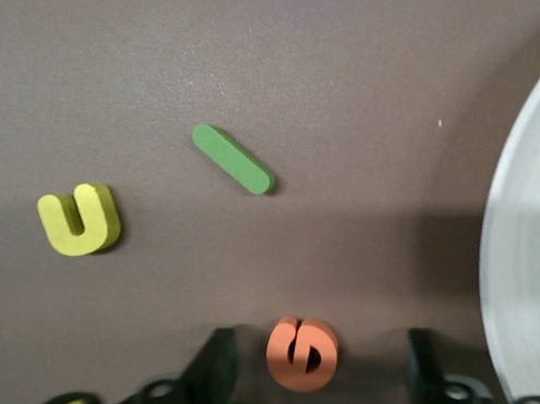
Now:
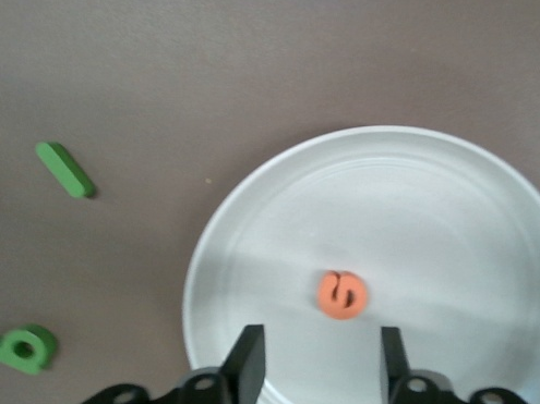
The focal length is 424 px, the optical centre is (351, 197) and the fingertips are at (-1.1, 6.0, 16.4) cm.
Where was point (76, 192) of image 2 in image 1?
[258, 186]
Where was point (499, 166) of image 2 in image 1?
out of view
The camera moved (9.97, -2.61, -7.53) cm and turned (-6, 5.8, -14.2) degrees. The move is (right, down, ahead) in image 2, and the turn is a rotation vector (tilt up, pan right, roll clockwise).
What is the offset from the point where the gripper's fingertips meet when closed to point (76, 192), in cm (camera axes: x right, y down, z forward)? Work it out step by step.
Same point in image 1: (258, 186)
Lens distortion: small
Without the rotation = (258, 186) rotated by (6, -5.8, 14.2) degrees = (222, 112)
Shift in x = 222 - 76 = 146 px
Pixels from centre = 222 - 351 = -129 px
Depth = (focal length · move right - pixels from centre · move ahead) / shift = (424 · 9.97 - (-129) · (-7.53)) / 146 = (4227.28 - 971.37) / 146 = 3255.91 / 146 = 22.3 cm
Right of the camera ≈ -14.7 cm
Down from the camera ≈ -0.3 cm
Offset = (right, down, depth) - fingertips = (-14.7, -0.3, 22.3) - (-1.1, 6.0, 16.4) = (-13.6, -6.3, 5.9) cm
Between the fingers? no
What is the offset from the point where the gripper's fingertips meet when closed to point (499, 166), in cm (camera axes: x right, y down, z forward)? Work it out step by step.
Same point in image 1: out of view, so can't triangulate
Depth ≈ 20.2 cm
Right of the camera = (x - centre x) · depth / focal length = (499 - 351) · 20.2 / 424 = 7.1 cm
Down from the camera = (y - centre y) · depth / focal length = (166 - 197) · 20.2 / 424 = -1.5 cm
Offset = (right, down, depth) - fingertips = (7.1, -1.5, 20.2) - (-1.1, 6.0, 16.4) = (8.2, -7.5, 3.8) cm
Between the fingers? no
